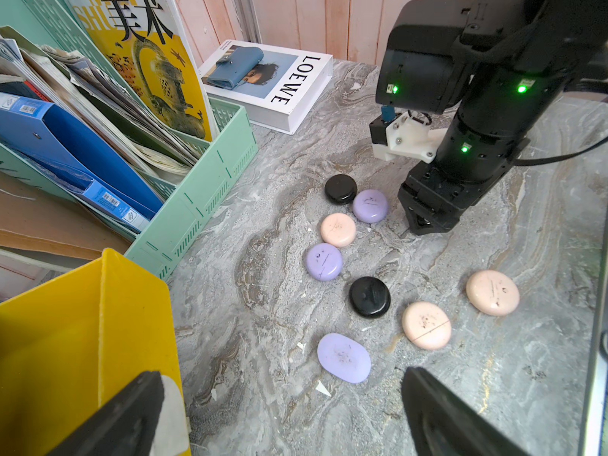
Does the surface at (394, 264) lie beyond 200 millimetres of the camera? Format: JSON
=> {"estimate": true}
Check whether the surface at (125, 55) lies at a greater depth than the surface at (76, 253). Format: JSON
=> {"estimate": true}
Need depth of the surface at (403, 21) from the camera. Answer in millimeters. Format: JSON
=> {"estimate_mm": 195}
The surface at (431, 426) is how far from the camera in millimeters? Format: JSON
=> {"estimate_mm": 85}
Camera distance of the surface at (132, 180) in millimeters? Format: JSON
=> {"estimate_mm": 310}
